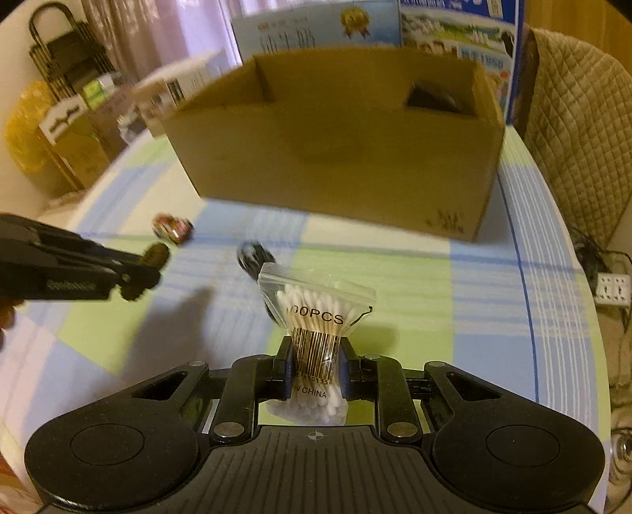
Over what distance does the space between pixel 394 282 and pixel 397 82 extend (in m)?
0.280

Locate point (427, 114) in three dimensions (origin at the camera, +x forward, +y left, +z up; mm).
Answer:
(171, -76, 109)

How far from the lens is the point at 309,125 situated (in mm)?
215

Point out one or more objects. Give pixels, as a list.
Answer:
- hair tie (156, 252)
- power strip (612, 288)

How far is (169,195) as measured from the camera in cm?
38.5

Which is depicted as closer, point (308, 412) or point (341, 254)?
point (308, 412)

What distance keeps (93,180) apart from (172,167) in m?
0.971

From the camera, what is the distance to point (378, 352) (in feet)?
0.705

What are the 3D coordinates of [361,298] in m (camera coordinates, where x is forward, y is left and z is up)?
(0.138, -0.021, -0.012)

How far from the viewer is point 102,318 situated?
274mm

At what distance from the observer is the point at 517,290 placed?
0.726 ft

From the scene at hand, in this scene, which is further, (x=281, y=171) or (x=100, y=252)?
(x=281, y=171)

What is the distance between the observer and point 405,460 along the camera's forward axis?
47 millimetres

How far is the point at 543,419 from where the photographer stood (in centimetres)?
4.9

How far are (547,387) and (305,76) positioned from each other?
0.472 metres

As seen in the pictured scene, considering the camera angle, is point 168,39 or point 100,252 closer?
point 100,252

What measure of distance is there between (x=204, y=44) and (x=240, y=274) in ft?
4.969

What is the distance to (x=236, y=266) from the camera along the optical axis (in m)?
0.286
